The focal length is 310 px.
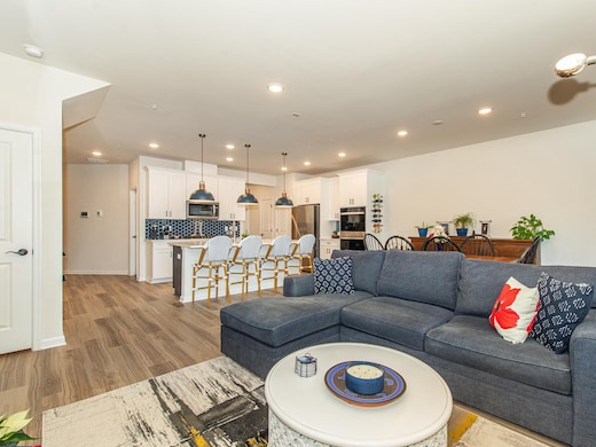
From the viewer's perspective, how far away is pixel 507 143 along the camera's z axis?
4971mm

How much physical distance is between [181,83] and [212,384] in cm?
291

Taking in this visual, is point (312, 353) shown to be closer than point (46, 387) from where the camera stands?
Yes

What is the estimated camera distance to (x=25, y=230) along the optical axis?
10.3ft

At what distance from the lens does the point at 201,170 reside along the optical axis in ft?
23.8

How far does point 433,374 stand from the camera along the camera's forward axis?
5.03 ft

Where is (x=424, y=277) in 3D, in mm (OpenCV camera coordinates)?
(1191, 510, 2787)

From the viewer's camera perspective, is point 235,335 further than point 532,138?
No

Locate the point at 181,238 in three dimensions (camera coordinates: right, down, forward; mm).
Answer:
(-2600, 359, 7191)

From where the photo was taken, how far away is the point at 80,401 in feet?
7.20

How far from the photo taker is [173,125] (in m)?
4.74

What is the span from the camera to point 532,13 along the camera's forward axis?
6.89ft

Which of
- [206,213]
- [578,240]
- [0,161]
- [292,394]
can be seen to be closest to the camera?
[292,394]

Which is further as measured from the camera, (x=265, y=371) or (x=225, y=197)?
(x=225, y=197)

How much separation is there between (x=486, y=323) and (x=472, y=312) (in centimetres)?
21

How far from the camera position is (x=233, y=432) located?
1.81 m

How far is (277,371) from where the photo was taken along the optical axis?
5.29 feet

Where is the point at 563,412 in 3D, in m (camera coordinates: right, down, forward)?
(1.43, 1.01, 1.54)

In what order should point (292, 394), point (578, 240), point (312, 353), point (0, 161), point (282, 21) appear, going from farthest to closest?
point (578, 240) → point (0, 161) → point (282, 21) → point (312, 353) → point (292, 394)

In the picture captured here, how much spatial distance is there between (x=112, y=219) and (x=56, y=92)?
5.03 m

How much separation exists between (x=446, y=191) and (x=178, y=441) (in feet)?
18.5

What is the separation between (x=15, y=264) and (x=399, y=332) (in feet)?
11.6

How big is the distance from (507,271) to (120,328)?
4076 millimetres
